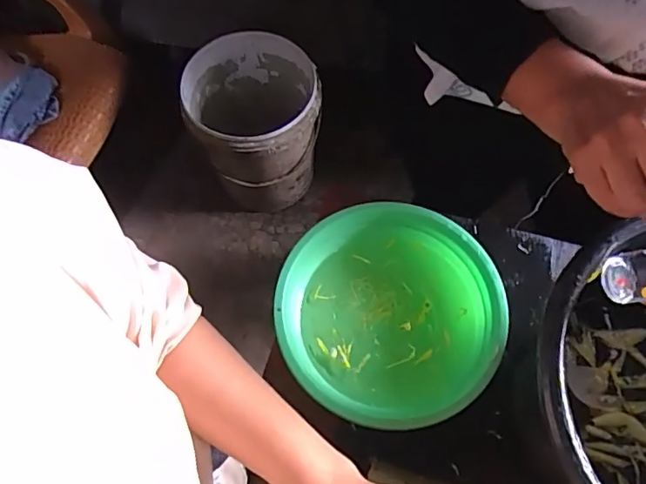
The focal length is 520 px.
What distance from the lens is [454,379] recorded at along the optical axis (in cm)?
52.9

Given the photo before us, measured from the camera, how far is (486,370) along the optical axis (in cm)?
51.8

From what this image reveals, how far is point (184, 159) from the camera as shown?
1357mm

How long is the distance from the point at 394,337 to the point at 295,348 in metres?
0.114

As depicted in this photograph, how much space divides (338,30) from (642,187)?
0.978 metres

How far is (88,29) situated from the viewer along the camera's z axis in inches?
48.74

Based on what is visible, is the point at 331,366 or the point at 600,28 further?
the point at 331,366

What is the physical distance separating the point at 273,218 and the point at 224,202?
13.8cm

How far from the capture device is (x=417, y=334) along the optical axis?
1.889 feet

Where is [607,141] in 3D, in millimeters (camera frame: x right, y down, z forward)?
(174, -62, 320)

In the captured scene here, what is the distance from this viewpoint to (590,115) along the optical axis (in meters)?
0.345

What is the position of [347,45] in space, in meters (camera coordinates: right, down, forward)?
(0.057, -0.454, 1.207)

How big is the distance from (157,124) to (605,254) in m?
1.144

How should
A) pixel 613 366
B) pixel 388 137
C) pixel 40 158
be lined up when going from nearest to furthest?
1. pixel 40 158
2. pixel 613 366
3. pixel 388 137

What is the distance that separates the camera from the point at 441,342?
0.562 m

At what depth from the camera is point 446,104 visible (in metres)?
1.219

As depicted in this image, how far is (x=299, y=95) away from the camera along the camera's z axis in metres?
1.329

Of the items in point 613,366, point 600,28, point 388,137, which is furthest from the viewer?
point 388,137

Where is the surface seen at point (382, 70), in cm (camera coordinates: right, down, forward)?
(13.9, -40.1, 121.8)

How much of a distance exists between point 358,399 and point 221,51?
37.69 inches

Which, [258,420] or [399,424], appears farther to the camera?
[399,424]

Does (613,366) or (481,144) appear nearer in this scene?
(613,366)

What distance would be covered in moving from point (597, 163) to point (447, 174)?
3.357 feet
